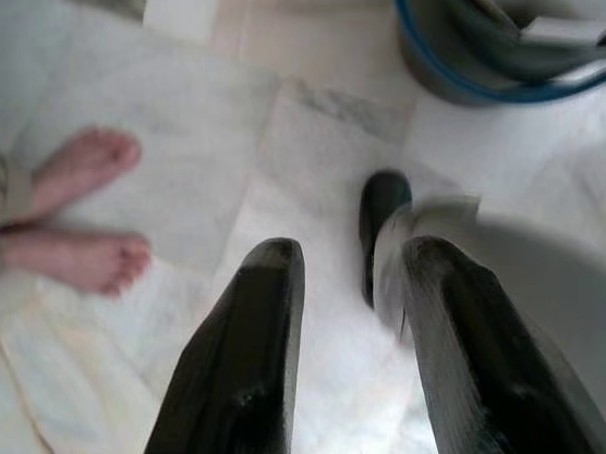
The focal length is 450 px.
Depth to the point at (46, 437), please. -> 70.6 centimeters
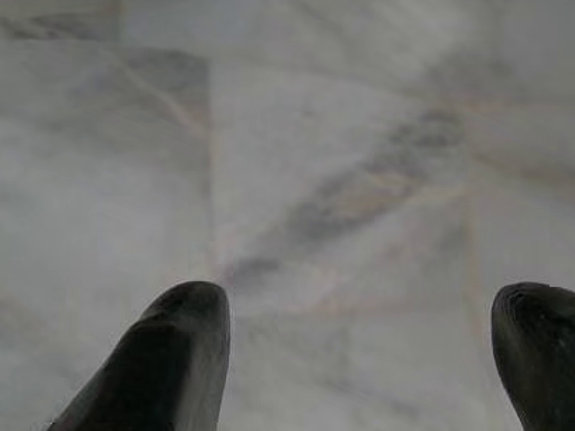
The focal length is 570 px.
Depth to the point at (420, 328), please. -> 67.1 centimeters
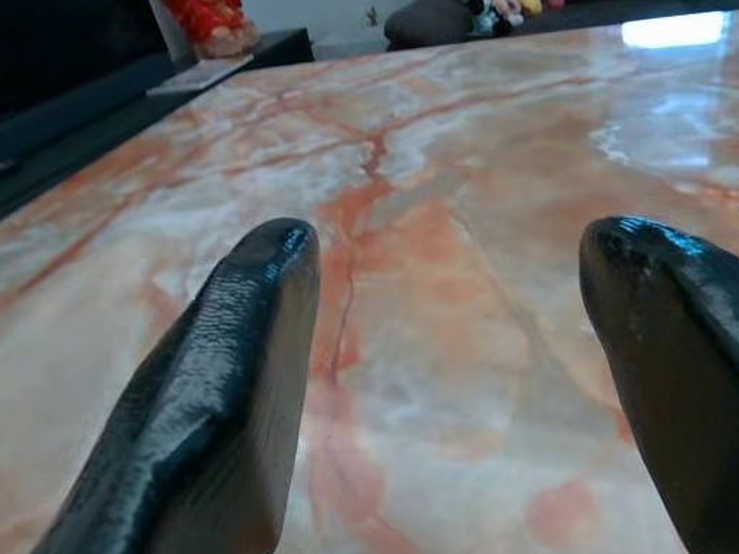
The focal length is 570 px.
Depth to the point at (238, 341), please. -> 6.3 centimeters
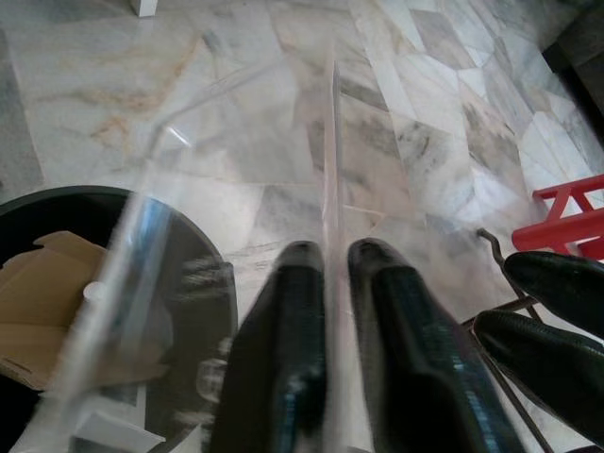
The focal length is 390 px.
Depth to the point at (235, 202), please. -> 88.0 centimeters
